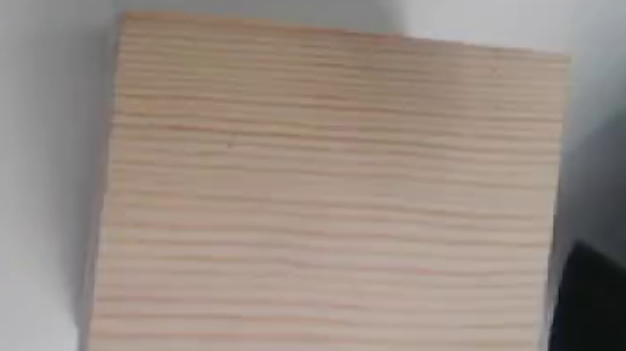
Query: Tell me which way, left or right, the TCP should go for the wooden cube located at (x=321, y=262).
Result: right
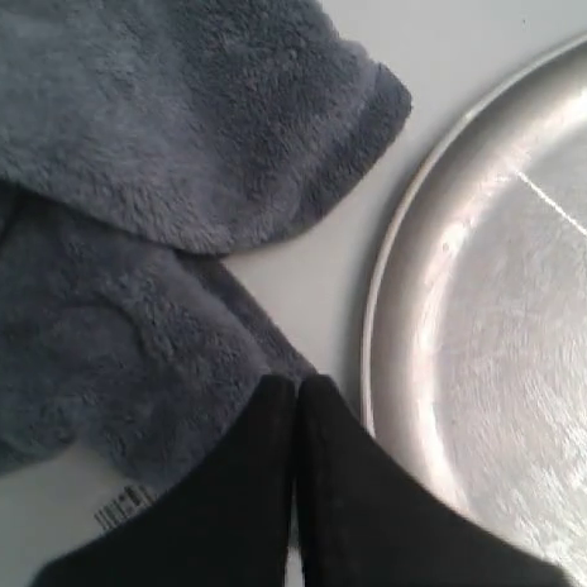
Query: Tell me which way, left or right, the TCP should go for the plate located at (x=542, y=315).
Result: right
